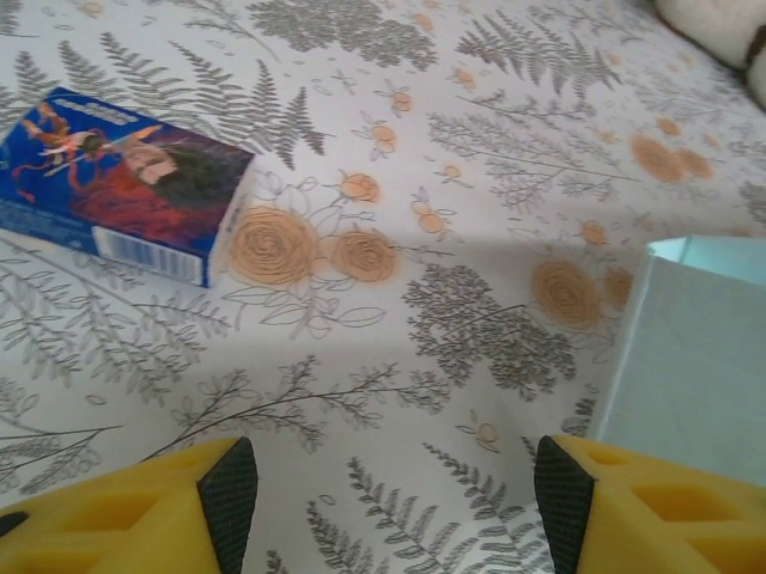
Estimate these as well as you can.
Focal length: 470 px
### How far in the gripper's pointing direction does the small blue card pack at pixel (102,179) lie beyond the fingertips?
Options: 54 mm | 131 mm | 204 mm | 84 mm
84 mm

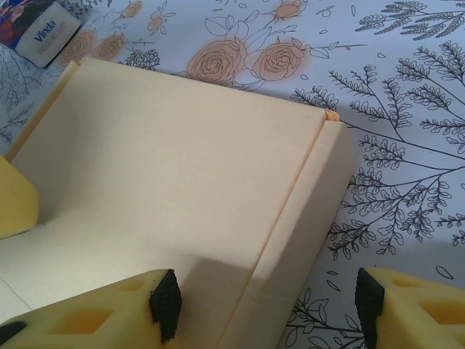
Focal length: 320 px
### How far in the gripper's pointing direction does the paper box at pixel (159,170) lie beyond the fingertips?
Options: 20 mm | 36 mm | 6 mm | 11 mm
36 mm

